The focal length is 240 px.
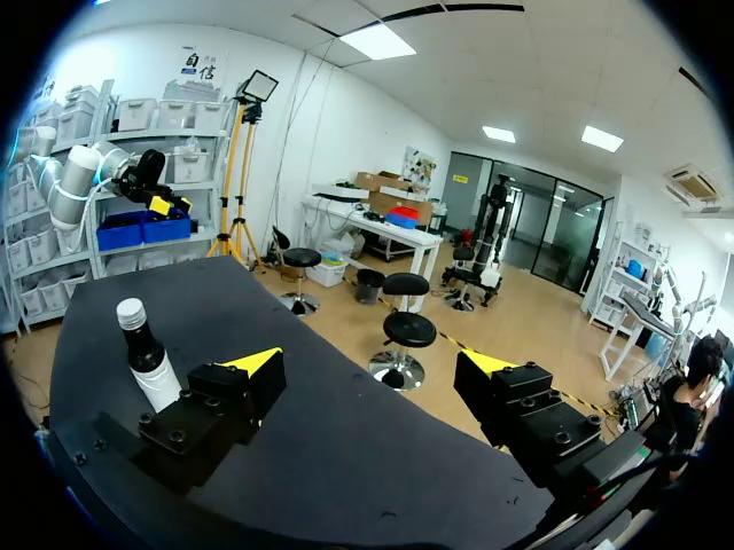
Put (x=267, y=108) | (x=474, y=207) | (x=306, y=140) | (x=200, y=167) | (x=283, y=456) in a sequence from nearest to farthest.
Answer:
(x=283, y=456) < (x=200, y=167) < (x=267, y=108) < (x=306, y=140) < (x=474, y=207)

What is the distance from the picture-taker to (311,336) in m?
0.504

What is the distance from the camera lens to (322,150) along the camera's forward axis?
2.568m

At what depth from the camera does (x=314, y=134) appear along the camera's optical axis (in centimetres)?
238.6

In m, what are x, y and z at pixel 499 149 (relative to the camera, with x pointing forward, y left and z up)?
(4.035, -2.613, 2.531)

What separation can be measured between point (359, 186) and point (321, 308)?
1798 millimetres

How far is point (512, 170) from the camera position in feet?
13.212

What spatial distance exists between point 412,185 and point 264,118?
237.7 centimetres

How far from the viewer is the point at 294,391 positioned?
35.7cm

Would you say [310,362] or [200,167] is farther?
[200,167]

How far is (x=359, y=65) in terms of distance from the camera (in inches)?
80.52

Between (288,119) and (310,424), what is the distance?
104.83 inches

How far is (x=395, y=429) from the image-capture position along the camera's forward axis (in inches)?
12.44

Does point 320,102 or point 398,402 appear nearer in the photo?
point 398,402

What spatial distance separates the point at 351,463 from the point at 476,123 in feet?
14.176

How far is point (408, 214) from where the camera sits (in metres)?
2.036

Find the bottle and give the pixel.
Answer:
[143,355]

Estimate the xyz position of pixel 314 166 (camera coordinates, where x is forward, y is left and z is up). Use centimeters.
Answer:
(259.8, 68.3, 123.8)
